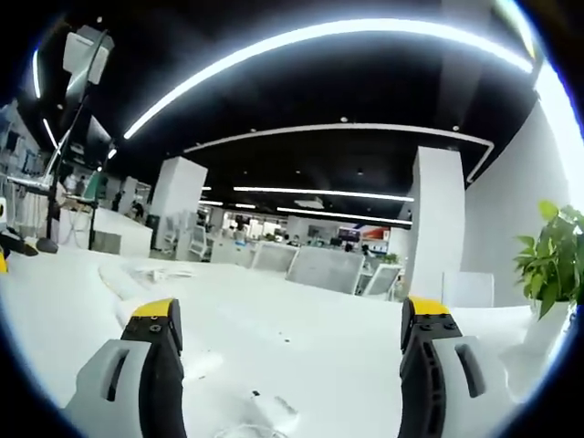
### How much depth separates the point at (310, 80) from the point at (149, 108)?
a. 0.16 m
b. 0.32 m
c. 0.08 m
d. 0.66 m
b

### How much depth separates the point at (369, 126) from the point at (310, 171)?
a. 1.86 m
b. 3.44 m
a

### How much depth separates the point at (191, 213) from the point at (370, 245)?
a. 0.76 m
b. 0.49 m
a

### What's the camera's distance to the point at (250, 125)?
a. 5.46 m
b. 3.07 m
b

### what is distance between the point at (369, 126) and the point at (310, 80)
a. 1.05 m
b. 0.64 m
a

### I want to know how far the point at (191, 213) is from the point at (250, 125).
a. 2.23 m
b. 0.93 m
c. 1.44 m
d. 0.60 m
a

